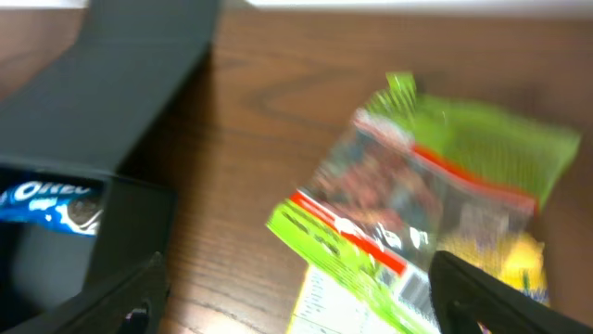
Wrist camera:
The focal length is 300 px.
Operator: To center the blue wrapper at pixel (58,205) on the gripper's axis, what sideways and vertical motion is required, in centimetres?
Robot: 21.4 cm left, then 7.4 cm down
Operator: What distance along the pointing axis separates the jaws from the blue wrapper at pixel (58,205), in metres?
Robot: 0.157 m
